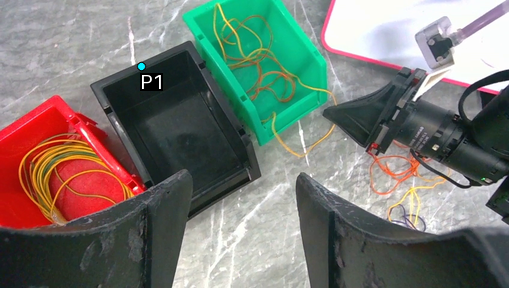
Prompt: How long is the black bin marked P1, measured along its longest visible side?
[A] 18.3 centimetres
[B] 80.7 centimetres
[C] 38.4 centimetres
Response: A

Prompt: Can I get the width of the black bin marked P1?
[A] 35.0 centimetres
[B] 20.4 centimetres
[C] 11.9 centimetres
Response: C

